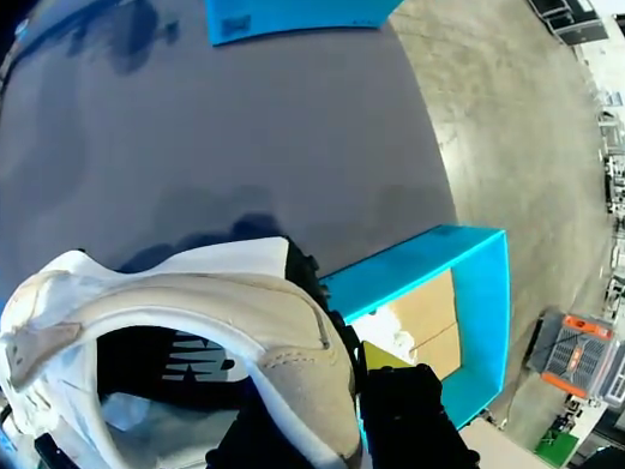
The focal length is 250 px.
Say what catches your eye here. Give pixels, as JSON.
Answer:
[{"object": "heel wall", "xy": [305, 364]}]

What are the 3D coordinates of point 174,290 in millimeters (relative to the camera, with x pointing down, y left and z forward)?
(20, 51, 82)

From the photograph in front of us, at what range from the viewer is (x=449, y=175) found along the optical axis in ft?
4.382

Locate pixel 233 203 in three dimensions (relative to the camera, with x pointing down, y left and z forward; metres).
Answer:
(-0.043, 0.108, 0.332)

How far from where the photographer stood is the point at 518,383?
198.3 cm

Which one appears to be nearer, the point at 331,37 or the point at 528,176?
the point at 331,37

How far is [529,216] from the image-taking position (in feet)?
5.333

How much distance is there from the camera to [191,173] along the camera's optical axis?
1.026 ft

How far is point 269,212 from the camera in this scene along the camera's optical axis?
345 mm

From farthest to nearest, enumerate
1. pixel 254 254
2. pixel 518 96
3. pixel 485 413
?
pixel 485 413
pixel 518 96
pixel 254 254

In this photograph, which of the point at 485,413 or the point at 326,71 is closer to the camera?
the point at 326,71

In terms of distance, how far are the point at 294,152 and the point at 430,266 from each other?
0.236m

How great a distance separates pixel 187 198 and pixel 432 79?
1606 mm

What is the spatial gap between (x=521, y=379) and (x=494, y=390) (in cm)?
316.4

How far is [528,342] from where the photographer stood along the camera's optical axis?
74.16 inches

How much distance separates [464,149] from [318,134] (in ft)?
4.764

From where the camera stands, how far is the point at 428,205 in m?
0.409

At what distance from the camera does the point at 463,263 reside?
38.5 cm
